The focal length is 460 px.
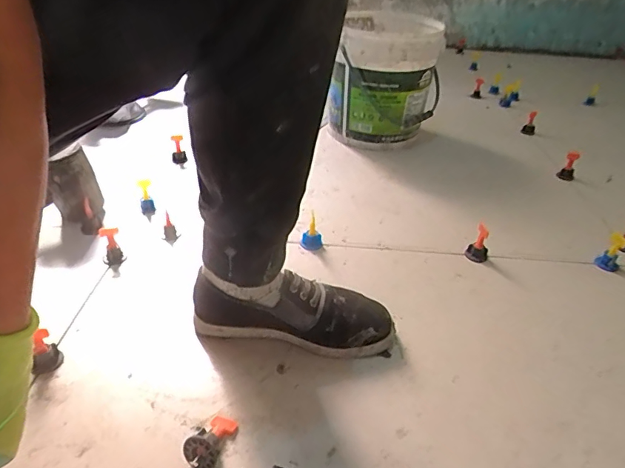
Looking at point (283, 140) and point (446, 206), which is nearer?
point (283, 140)

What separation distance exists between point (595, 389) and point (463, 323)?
153mm

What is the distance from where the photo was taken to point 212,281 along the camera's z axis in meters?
0.53

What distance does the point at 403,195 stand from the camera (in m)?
0.82

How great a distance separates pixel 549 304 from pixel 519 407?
0.17m

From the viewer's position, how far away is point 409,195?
0.82 m

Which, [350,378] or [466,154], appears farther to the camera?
[466,154]

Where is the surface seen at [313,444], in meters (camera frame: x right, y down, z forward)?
(0.001, 0.205, 0.446)

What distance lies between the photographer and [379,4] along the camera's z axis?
1582 mm

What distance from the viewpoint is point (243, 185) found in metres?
0.39

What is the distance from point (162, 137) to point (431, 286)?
76.6cm

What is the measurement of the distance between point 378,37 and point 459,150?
40.5 cm

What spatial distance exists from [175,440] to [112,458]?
0.06m

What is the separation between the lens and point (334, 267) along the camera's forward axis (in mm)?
676

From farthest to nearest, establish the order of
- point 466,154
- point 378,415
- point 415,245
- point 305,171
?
point 466,154, point 415,245, point 378,415, point 305,171

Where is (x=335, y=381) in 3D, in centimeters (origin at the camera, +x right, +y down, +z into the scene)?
(2.6, 16.3, 50.6)

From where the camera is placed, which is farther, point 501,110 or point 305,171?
point 501,110

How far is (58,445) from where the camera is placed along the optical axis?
43.8 cm

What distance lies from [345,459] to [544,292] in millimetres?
353

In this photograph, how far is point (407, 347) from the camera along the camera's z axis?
0.55m

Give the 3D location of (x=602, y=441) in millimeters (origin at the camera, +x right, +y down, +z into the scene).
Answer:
(285, 204, 450)

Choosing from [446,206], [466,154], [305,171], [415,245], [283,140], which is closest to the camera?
[283,140]

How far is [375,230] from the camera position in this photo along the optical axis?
745mm
